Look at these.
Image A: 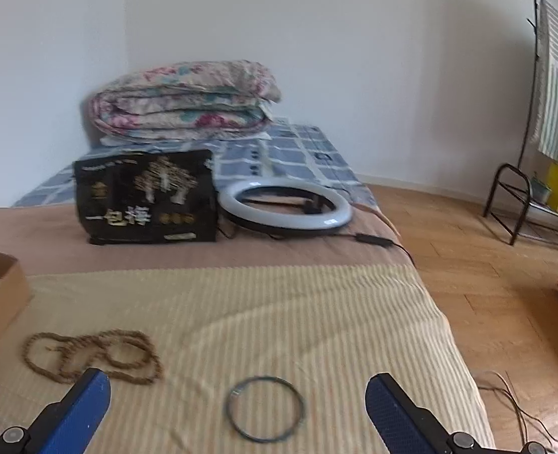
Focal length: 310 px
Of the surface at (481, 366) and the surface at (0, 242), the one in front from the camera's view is the surface at (0, 242).
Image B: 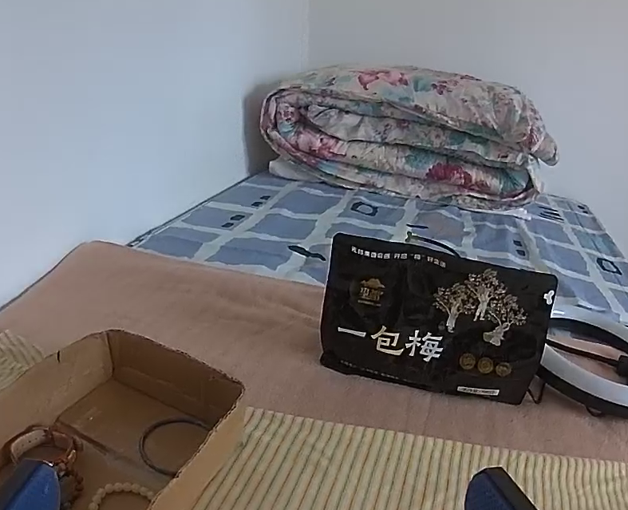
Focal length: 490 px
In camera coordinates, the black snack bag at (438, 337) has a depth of 48.9 cm.
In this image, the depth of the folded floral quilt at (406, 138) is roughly 118.5 cm.
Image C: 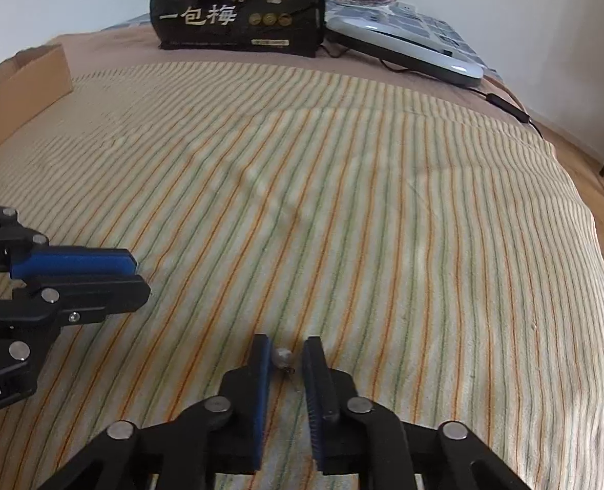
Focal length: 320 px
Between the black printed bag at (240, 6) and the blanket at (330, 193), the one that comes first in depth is the blanket.
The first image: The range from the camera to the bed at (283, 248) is 48.8 cm.
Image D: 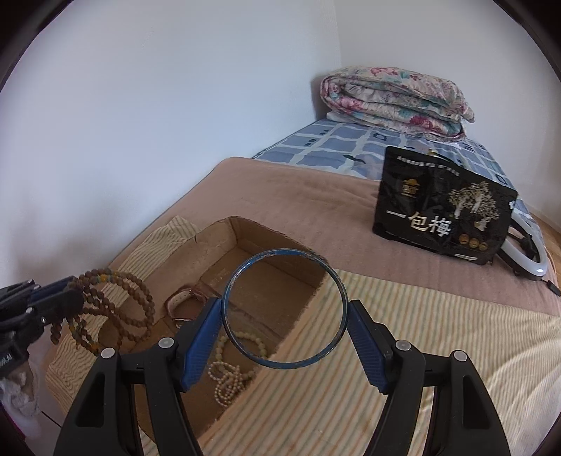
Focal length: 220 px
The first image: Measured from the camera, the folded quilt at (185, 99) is 108.4 cm away.
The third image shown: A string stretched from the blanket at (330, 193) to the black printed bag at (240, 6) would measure 31.6 cm.
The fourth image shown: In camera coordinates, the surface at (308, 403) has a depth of 17.3 cm.
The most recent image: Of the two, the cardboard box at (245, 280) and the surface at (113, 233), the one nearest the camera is the cardboard box at (245, 280).
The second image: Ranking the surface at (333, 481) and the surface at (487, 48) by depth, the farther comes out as the surface at (487, 48).
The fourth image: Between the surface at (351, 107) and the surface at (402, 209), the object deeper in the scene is the surface at (351, 107).
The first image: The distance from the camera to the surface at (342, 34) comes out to 138.6 cm.
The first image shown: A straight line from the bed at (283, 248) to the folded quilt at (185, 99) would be 87.2 cm long.
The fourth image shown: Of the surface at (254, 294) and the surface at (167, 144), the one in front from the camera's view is the surface at (254, 294).
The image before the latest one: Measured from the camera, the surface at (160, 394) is 10.2 cm away.
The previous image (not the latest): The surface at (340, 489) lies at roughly 8.6 cm from the camera.
